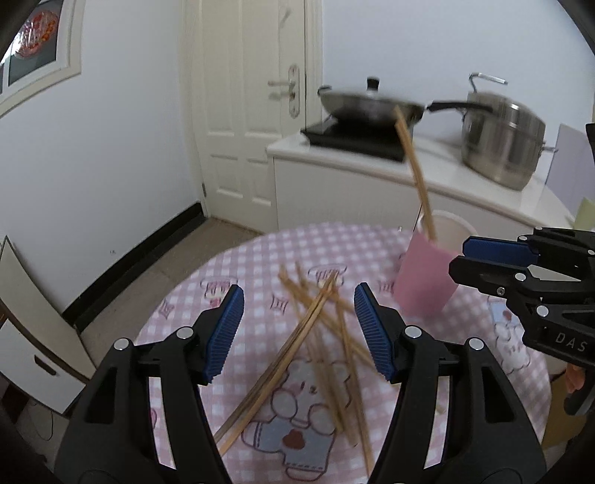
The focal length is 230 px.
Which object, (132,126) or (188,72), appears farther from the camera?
(188,72)

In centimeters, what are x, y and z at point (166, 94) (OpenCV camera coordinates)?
(-85.0, -86.2, 109.6)

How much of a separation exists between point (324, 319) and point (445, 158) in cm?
60.9

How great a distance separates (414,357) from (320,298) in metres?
0.20

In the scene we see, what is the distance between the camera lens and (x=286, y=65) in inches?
33.33

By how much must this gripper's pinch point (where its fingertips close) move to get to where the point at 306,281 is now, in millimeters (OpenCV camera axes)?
(10, 35, 173)

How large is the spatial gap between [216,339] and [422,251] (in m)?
0.21

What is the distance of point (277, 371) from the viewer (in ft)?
0.64

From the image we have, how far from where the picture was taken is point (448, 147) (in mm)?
691

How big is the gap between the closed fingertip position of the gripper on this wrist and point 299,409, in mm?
141

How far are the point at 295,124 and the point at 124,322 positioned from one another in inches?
54.00

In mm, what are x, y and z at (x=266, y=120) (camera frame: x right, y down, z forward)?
(-169, -550, 1069)

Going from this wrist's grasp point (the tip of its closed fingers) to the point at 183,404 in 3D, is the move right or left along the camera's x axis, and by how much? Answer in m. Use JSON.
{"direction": "left", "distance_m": 0.031}

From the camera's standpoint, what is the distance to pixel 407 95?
2.334ft

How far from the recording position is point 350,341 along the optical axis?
22.5cm

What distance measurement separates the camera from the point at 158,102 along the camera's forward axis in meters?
1.08

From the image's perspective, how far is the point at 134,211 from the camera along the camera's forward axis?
119.0cm

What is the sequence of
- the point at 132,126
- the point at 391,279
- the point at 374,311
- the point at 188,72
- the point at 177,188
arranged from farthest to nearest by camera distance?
1. the point at 177,188
2. the point at 188,72
3. the point at 132,126
4. the point at 391,279
5. the point at 374,311

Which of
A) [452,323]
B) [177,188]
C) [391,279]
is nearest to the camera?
[452,323]

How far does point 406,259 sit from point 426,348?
19.7cm

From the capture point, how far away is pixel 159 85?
1023 mm

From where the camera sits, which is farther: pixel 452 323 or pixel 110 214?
pixel 110 214

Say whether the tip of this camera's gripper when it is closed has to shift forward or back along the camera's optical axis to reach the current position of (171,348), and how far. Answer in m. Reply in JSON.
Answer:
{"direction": "back", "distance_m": 0.067}

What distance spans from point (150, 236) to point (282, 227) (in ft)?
3.84

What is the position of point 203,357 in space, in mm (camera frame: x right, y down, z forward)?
(-34, 45, 66)

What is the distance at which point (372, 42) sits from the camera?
64.1cm

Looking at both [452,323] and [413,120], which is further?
[413,120]
